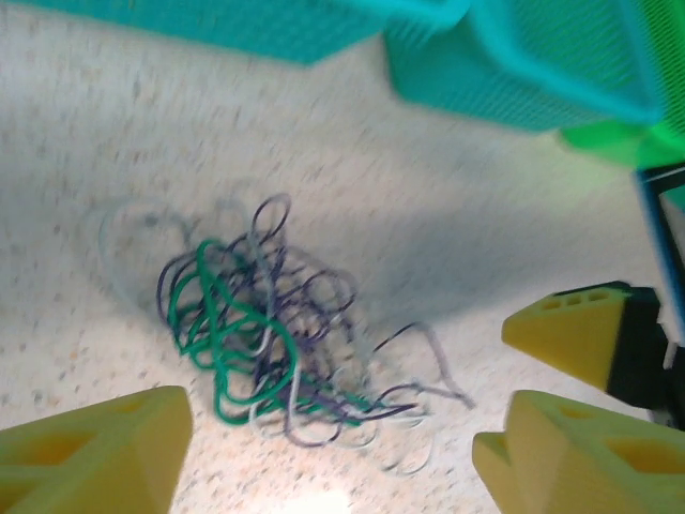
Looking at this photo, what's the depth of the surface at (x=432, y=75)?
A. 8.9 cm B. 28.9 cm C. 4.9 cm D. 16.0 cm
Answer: B
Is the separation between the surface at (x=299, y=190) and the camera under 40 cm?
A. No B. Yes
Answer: B
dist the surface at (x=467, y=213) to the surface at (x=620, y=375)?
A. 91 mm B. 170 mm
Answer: B
